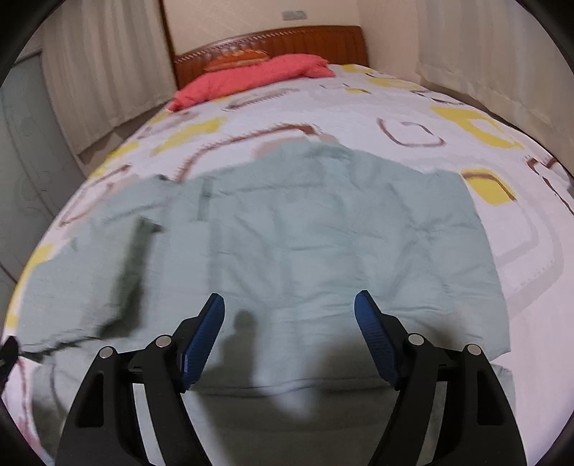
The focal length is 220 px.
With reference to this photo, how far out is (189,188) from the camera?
23.0 centimetres

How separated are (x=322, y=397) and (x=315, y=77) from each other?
1.149m

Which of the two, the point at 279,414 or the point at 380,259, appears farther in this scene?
the point at 380,259

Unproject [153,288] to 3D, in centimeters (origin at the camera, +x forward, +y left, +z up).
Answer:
(14.9, 11.0, -3.8)

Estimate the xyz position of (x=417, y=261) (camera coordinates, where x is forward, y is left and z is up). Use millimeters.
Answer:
(135, -89, -15)

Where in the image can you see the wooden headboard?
(273, 39)

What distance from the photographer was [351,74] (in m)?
0.904

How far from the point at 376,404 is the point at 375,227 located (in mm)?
126

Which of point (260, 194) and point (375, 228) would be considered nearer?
point (375, 228)

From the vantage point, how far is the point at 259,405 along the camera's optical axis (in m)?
0.090

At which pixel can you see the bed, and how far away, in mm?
(448, 118), 364 mm

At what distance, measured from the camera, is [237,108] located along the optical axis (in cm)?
57.8

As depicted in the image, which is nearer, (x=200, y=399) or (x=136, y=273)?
(x=200, y=399)

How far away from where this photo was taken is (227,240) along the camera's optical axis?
173 mm

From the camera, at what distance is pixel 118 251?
0.535 feet

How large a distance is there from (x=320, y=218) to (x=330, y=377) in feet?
0.394

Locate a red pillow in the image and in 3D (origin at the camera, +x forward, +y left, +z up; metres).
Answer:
(251, 79), at (0.856, 0.188, 0.788)

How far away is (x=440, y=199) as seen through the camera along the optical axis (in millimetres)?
164

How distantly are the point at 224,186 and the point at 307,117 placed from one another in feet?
0.950

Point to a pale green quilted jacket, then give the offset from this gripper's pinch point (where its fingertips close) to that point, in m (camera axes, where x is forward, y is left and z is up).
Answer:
(323, 233), offset (0.037, -0.024, 0.042)

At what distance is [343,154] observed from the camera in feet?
0.772
